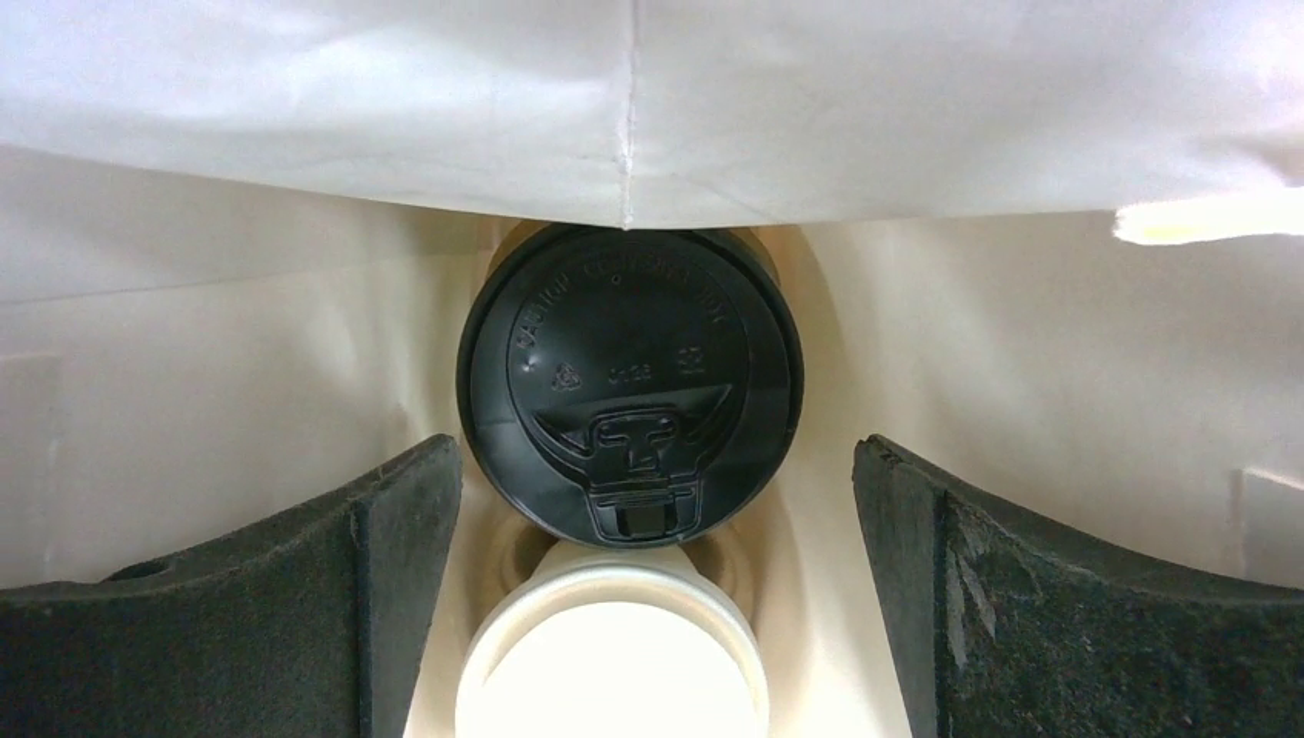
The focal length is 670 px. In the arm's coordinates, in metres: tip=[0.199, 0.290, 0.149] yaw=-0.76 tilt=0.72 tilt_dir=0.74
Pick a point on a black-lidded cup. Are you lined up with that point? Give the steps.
Black-lidded cup: at (631, 383)
Going straight down, the gripper lands at: (655, 435)
Error right in the picture ~ -0.006 m
Error up in the picture ~ 0.012 m
Picture right, in the arm's axes = (cos(yaw), sin(yaw)) = (cos(-0.76), sin(-0.76)) = (0.725, -0.689)
Picture up, in the arm's axes = (-sin(yaw), cos(yaw)) = (0.689, 0.725)
Move = error right * picture right + error up * picture up = -0.006 * (0.725, -0.689) + 0.012 * (0.689, 0.725) = (0.004, 0.013) m
New position = tip + move = (0.199, 0.290) + (0.004, 0.013) = (0.203, 0.303) m
Length of the move = sqrt(0.004**2 + 0.013**2) = 0.014 m
Lined up (within 0.02 m)? 0.014 < 0.02, so yes
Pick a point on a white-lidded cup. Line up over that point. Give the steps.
White-lidded cup: at (612, 652)
Going straight down, the gripper lands at: (655, 435)
Error right in the picture ~ -0.011 m
Error up in the picture ~ -0.062 m
Picture right, in the arm's axes = (cos(yaw), sin(yaw)) = (cos(-0.76), sin(-0.76)) = (0.725, -0.689)
Picture up, in the arm's axes = (-sin(yaw), cos(yaw)) = (0.689, 0.725)
Move = error right * picture right + error up * picture up = -0.011 * (0.725, -0.689) + (-0.062) * (0.689, 0.725) = (-0.051, -0.037) m
New position = tip + move = (0.199, 0.290) + (-0.051, -0.037) = (0.148, 0.253) m
Length of the move = sqrt((-0.051)**2 + (-0.037)**2) = 0.063 m
Lined up already (within 0.02 m)? 0.063 >= 0.02, so no
